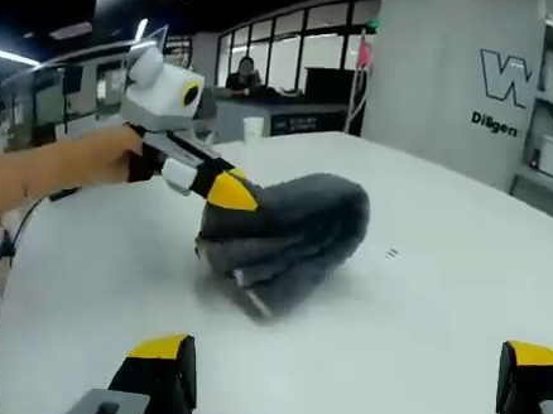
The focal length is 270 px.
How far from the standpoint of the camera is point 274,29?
14.387 ft

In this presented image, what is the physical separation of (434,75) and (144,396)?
2.770 m

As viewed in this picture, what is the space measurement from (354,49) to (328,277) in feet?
12.495

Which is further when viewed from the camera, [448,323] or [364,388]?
[448,323]

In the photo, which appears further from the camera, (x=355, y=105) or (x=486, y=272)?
(x=355, y=105)

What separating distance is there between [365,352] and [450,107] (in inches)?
100.65

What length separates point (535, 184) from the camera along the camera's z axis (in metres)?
1.376

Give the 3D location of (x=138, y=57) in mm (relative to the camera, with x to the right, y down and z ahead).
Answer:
(-142, -141, 202)

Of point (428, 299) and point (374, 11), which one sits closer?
point (428, 299)

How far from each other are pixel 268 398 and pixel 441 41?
2833mm

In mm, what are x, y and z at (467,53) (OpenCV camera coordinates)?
(1624, -1474, 1670)

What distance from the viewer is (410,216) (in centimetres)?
45.2

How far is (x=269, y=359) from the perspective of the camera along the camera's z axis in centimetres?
21.4

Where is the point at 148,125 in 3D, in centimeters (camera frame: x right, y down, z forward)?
(-12.7, -7.7, 22.8)

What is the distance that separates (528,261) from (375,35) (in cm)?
279.7

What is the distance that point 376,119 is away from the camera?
8.429 ft

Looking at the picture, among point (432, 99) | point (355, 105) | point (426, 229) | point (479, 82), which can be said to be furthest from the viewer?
point (355, 105)

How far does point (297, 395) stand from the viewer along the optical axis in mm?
179

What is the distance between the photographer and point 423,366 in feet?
0.616

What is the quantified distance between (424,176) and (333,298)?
0.561 metres

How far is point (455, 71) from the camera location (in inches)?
71.85

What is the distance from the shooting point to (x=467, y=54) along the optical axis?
1.676 metres

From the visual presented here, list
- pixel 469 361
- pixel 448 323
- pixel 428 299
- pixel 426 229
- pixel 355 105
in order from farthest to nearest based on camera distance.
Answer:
pixel 355 105 > pixel 426 229 > pixel 428 299 > pixel 448 323 > pixel 469 361
